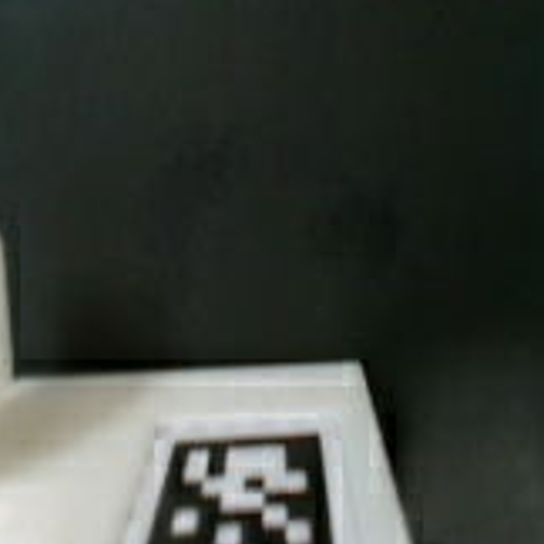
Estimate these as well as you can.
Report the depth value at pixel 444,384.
around 9.0 centimetres
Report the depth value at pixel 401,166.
around 8.6 centimetres
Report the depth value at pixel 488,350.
around 8.9 centimetres
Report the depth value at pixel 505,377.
around 9.0 centimetres
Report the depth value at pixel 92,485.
around 6.7 centimetres
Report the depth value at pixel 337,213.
around 8.7 centimetres
